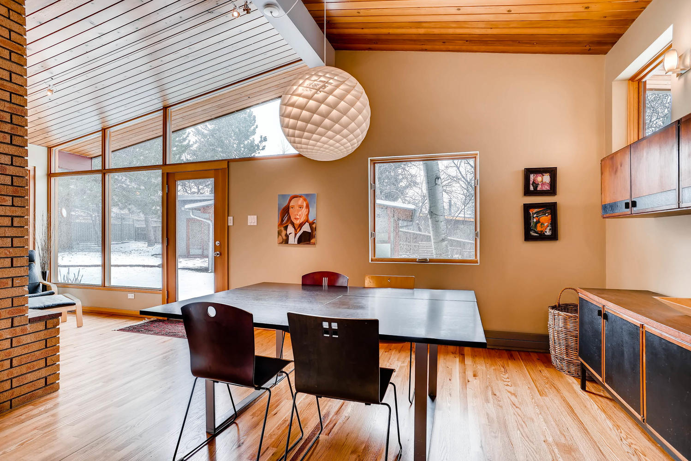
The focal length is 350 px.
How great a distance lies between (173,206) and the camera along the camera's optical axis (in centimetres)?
472

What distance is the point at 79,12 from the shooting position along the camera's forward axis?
2.83 metres

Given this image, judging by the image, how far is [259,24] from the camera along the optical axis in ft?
11.0

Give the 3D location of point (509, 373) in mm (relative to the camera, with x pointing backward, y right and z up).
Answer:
(-2916, 1387, -1204)

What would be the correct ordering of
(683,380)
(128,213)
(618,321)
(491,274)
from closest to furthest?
1. (683,380)
2. (618,321)
3. (491,274)
4. (128,213)

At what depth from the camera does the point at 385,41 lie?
3.73m

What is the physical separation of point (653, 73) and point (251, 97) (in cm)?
405

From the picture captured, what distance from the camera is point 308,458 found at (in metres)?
1.79

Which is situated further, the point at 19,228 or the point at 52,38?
the point at 52,38

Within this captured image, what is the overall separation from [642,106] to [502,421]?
290cm

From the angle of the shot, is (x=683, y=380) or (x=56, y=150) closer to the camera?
(x=683, y=380)

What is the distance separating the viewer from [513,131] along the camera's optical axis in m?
3.54

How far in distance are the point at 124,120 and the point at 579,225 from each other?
5842 millimetres

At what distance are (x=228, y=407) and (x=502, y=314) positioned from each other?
2738 millimetres

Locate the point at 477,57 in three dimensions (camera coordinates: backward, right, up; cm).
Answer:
(-364, 139, 182)

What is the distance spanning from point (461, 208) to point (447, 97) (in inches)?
47.4

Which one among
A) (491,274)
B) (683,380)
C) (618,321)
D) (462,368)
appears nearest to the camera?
(683,380)

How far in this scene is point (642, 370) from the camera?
72.6 inches

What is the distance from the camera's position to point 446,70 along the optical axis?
3.72 m

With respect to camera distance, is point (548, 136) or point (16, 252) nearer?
point (16, 252)

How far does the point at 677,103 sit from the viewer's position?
2311 mm

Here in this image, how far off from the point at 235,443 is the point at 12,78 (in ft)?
8.98

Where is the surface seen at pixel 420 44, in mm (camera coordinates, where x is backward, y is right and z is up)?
(-3678, 802, 1976)
